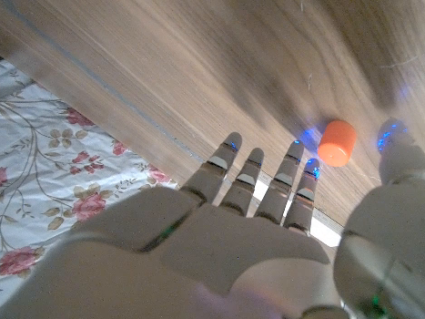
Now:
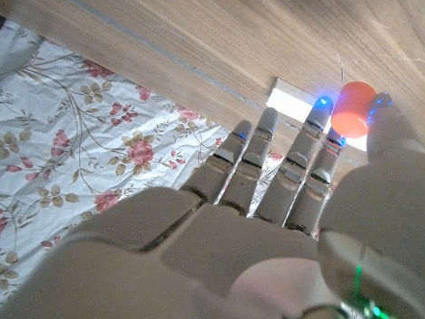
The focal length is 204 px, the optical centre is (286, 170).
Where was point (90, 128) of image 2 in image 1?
[41, 171]
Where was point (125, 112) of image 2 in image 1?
[90, 162]
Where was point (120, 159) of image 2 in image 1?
[61, 210]
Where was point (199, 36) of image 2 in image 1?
[186, 117]
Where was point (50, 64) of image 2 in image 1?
[28, 104]
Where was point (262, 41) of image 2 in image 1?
[241, 133]
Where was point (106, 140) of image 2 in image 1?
[54, 188]
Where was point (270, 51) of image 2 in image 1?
[248, 142]
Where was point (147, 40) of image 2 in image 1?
[137, 108]
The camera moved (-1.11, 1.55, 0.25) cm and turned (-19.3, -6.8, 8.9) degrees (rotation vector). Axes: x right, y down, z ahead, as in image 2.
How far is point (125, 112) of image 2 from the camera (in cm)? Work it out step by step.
Same point in image 1: (90, 162)
Lens distortion: small, but non-square pixels can throw off triangulation
Depth ≈ 50.0 cm
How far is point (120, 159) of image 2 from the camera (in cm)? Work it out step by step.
Same point in image 1: (61, 210)
Lens distortion: small
With the camera's turn undone = (61, 210) rotated by (19.3, 6.8, -8.9) degrees = (117, 168)
Parallax in y = 168 - 159 = 9 px, too small to triangulate
Depth ≈ 49.7 cm
